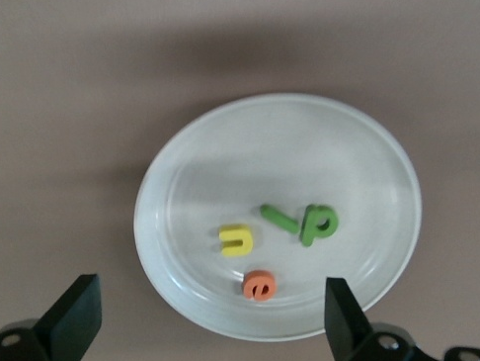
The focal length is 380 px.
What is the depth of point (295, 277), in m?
0.30
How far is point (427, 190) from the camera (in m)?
0.28
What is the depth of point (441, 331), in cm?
33.2
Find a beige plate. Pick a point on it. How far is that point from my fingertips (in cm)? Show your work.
Where the fingertips would meet: at (216, 285), depth ~ 16.4 cm
Beige plate: at (279, 154), depth ~ 26.8 cm
Ahead = object depth - fingertip depth = 26.8 - 16.4 = 10.4 cm
Right of the fingertips ~ 3.7 cm
Down from the fingertips ~ -5.4 cm
Total distance = sqrt(ahead**2 + right**2 + down**2) = sqrt(10.4**2 + 3.7**2 + (-5.4)**2) = 12.3 cm
